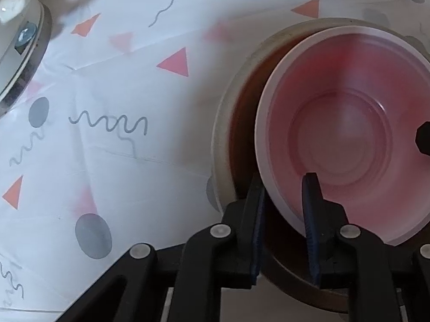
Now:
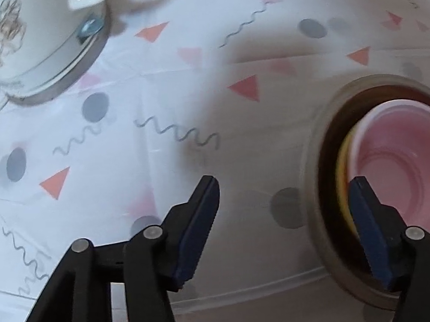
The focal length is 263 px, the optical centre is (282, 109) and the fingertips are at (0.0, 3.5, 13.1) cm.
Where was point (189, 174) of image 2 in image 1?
[120, 164]
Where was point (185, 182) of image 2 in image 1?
[117, 172]
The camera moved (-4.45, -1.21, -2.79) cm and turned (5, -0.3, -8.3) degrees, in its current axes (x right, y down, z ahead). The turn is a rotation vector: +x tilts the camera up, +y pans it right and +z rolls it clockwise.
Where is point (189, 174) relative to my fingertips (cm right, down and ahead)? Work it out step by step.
Same point in image 1: (120, 164)
Lens distortion: too large to triangulate
Depth ≈ 17.0 cm
Right of the camera ≈ -6.4 cm
Down from the camera ≈ 4.5 cm
Offset = (right, down, depth) − fingertips = (-6.4, 4.5, 17.0) − (0.0, 3.5, 13.1) = (-6.4, 1.0, 3.9) cm
Between the fingers? no
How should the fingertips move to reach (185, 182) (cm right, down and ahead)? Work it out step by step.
Same point in image 1: (117, 172)
Lens distortion: too large to triangulate
Depth ≈ 16.6 cm
Right of the camera ≈ -6.6 cm
Down from the camera ≈ 5.0 cm
Offset = (right, down, depth) − fingertips = (-6.6, 5.0, 16.6) − (0.0, 3.5, 13.1) = (-6.6, 1.5, 3.5) cm
Between the fingers? no
